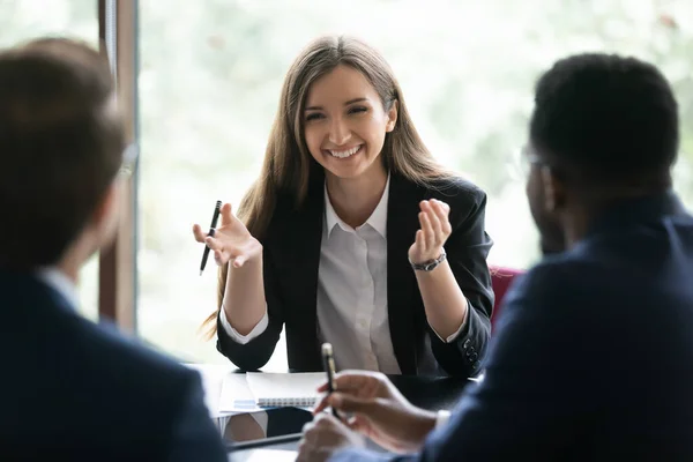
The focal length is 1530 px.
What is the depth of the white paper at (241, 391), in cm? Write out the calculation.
Edge pixels: (218, 408), (262, 408)
Real size ≈ 8.0 cm
Size in the image = 262 − 218 = 44 px
Distance = focal length × real size / size in the image = 1530 × 8.0 / 44 = 278.2 cm
